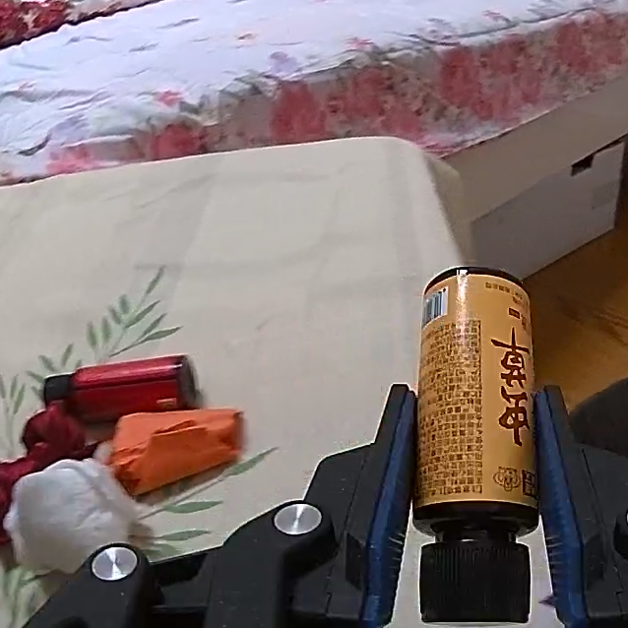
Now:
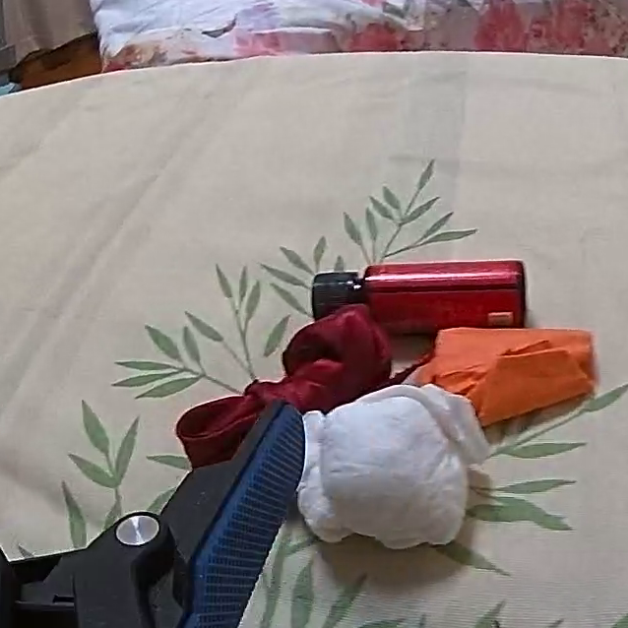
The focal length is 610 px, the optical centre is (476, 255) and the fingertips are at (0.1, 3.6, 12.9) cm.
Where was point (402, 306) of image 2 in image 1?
[102, 399]
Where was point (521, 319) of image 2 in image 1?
[189, 402]
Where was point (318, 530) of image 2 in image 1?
[26, 564]
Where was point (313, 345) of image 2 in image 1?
[33, 433]
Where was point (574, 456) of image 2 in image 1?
[214, 511]
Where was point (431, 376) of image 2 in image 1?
[111, 452]
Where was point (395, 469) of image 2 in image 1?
[56, 518]
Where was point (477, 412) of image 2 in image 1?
[129, 479]
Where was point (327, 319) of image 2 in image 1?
[42, 413]
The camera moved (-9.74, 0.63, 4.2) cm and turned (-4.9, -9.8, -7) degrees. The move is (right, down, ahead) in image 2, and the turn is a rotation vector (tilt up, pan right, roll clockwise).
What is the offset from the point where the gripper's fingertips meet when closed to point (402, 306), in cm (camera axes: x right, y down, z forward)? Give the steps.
In image 1: (102, 399)
Lens distortion: too large to triangulate
Depth ≈ 19.4 cm
Right of the camera = (x - centre x) × depth / focal length = (402 - 476) × 19.4 / 610 = -2.4 cm
Down from the camera = (y - centre y) × depth / focal length = (306 - 255) × 19.4 / 610 = 1.6 cm
From the fingertips = (right, down, depth) - fingertips = (-2.4, 1.6, 19.4) - (0.1, 3.6, 12.9) = (-2.5, -2.0, 6.5) cm
If I closed now, would that point be between the fingertips? no
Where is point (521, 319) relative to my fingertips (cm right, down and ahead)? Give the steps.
In image 1: (189, 402)
Lens distortion: too large to triangulate
Depth ≈ 19.7 cm
Right of the camera = (x - centre x) × depth / focal length = (521 - 476) × 19.7 / 610 = 1.5 cm
Down from the camera = (y - centre y) × depth / focal length = (319 - 255) × 19.7 / 610 = 2.1 cm
From the fingertips = (right, down, depth) - fingertips = (1.5, 2.1, 19.7) - (0.1, 3.6, 12.9) = (1.4, -1.5, 6.8) cm
If I closed now, would that point be between the fingertips? no
